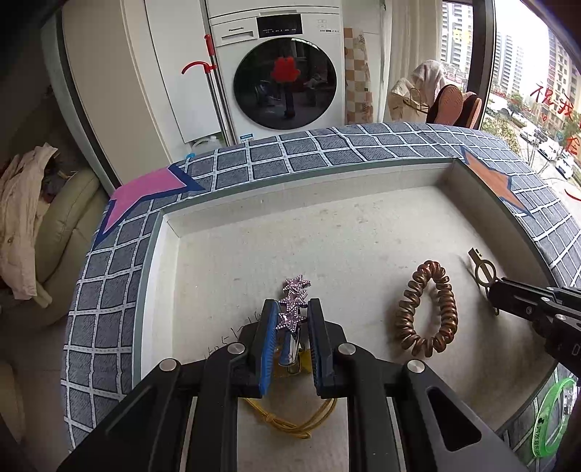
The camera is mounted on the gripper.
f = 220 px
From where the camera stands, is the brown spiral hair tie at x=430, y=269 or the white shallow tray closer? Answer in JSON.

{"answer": "brown spiral hair tie"}

